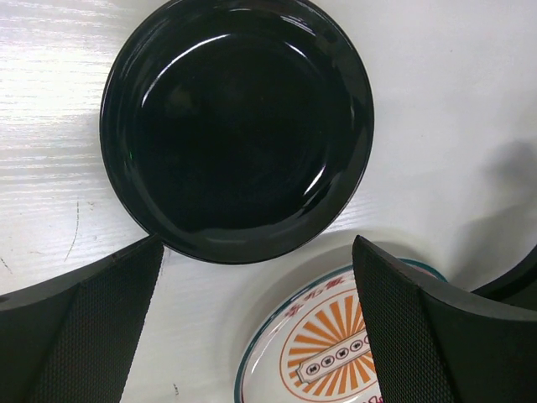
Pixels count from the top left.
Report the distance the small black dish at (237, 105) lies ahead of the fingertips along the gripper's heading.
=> About 7.0 cm.
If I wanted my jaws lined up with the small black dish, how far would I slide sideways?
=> 1.1 cm to the left, more or less.
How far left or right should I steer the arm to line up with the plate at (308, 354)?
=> Around 3.9 cm to the right.
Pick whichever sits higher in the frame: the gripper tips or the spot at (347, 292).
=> The gripper tips are higher in the frame.
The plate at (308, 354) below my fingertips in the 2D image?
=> Yes.
